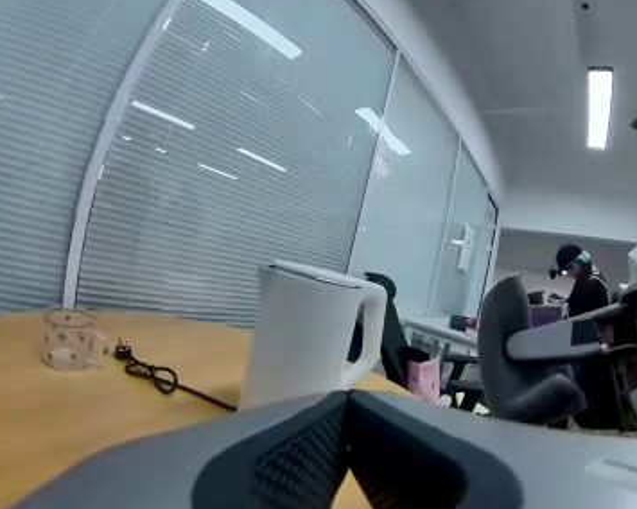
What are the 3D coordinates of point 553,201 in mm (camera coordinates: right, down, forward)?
(3542, -850, 3205)

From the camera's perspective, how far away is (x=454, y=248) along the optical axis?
2.392 meters

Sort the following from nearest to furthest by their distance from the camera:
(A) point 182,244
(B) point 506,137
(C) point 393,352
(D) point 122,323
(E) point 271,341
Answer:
(E) point 271,341
(D) point 122,323
(A) point 182,244
(C) point 393,352
(B) point 506,137

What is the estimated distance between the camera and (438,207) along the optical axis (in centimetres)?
201.6

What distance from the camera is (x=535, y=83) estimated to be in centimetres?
218.8

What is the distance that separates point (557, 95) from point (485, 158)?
1.188 metres

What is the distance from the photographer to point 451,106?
201.5cm

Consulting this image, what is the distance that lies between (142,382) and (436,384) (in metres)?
1.269

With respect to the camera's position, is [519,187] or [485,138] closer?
[485,138]

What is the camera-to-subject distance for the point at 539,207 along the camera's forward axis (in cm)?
334.7

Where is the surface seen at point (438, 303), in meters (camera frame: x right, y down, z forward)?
(1.081, 0.448, 2.270)

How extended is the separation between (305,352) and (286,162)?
0.872m

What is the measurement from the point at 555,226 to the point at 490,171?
1.480 metres

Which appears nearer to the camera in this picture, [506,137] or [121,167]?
[121,167]

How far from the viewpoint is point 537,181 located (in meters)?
3.381

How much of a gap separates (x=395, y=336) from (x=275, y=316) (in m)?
1.123

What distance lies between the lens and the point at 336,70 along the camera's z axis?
1.136 metres

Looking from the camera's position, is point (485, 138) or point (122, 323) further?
point (485, 138)

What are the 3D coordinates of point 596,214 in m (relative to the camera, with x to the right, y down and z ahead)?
(4.015, -0.639, 2.753)

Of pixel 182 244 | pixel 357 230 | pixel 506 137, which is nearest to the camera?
pixel 182 244

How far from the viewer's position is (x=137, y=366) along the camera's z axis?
0.437 meters

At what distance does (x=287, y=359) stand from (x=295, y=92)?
41.35 inches

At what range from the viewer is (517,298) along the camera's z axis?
199 mm
